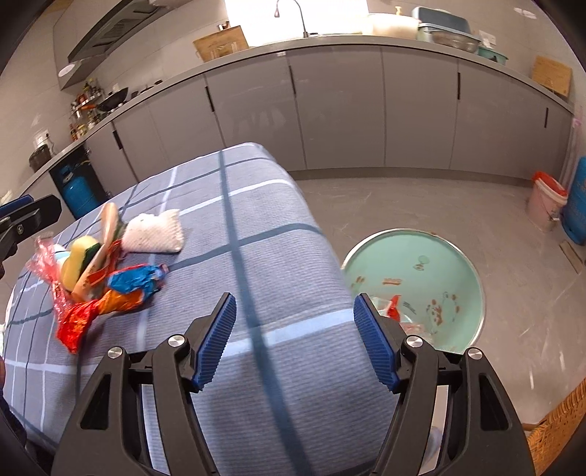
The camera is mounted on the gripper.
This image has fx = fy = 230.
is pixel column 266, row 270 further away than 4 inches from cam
yes

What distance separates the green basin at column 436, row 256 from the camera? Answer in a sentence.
The green basin at column 436, row 256 sits about 12.6 inches away.

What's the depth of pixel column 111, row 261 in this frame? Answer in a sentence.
The depth is 8.2 inches.

